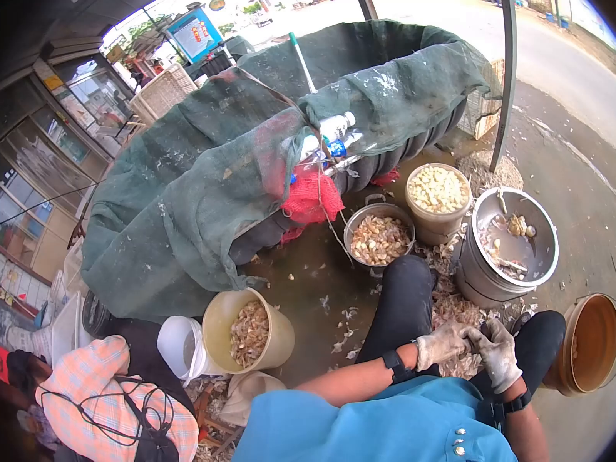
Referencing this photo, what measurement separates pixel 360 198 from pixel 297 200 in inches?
25.13

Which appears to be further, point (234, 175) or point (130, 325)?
point (130, 325)

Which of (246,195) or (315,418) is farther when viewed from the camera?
(246,195)

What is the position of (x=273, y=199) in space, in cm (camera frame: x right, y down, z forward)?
(-8.6, -7.8, 58.5)

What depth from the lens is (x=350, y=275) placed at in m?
1.01

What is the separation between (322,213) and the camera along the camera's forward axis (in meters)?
0.62

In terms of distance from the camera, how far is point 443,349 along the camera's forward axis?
0.31 metres

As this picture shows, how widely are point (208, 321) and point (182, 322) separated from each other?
0.27 m

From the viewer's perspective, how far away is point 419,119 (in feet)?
2.00

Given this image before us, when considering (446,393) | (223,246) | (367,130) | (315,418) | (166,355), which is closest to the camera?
(315,418)

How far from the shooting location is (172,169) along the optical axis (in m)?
1.39

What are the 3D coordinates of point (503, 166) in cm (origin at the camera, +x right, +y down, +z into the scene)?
(107.5, -36.4, 93.5)

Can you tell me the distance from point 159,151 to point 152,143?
0.08 m

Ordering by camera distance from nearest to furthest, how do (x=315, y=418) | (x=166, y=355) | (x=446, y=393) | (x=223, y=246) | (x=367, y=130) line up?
(x=315, y=418), (x=446, y=393), (x=223, y=246), (x=367, y=130), (x=166, y=355)

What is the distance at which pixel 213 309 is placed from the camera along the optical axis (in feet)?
2.79

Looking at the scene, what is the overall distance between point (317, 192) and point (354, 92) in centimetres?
28.3

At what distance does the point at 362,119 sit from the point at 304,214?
311mm

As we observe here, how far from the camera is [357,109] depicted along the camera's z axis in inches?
22.22

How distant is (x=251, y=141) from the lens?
508 mm

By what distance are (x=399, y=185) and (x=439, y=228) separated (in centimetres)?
41.7

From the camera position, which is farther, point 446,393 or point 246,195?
point 246,195

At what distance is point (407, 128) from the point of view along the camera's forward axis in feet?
1.97

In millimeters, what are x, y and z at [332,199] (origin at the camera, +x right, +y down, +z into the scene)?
(60, -79, 582)
